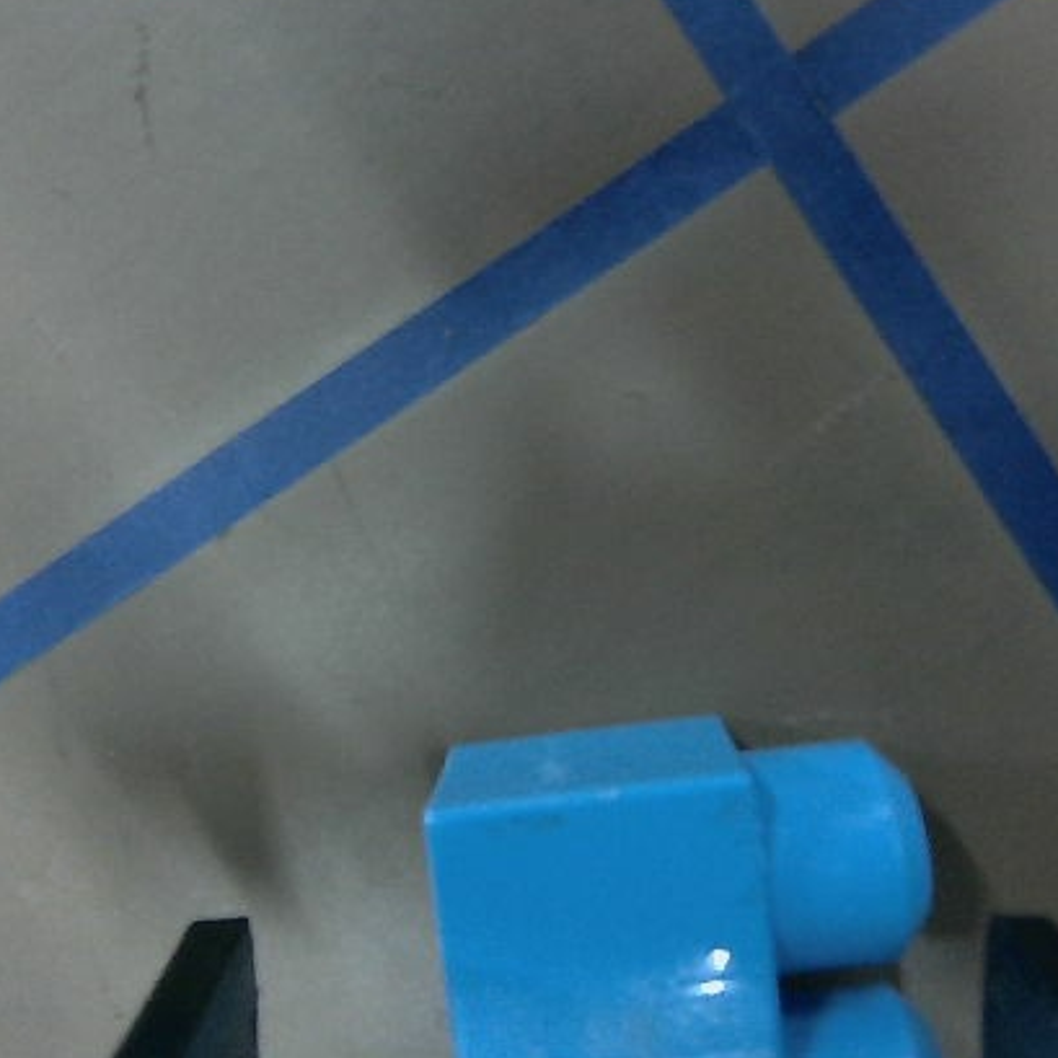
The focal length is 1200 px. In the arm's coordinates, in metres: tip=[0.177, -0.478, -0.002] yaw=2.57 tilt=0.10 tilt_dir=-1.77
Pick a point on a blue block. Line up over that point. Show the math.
Blue block: pixel (635, 878)
Where the gripper would land: (627, 939)
Offset right in the picture ≈ 0.000 m
Offset up in the picture ≈ 0.017 m
Picture right, in the arm's axes = (cos(yaw), sin(yaw)) = (cos(2.57), sin(2.57)) = (-0.841, 0.541)
Picture up, in the arm's axes = (-sin(yaw), cos(yaw)) = (-0.541, -0.841)
Move = offset right * picture right + offset up * picture up = 0.000 * (-0.841, 0.541) + 0.017 * (-0.541, -0.841) = (-0.009, -0.014) m
New position = tip + move = (0.177, -0.478) + (-0.009, -0.014) = (0.168, -0.492) m
Length of the move = sqrt((-0.009)^2 + (-0.014)^2) = 0.017 m
Lined up before the move (within 0.02 m)? 0.017 < 0.02, so yes
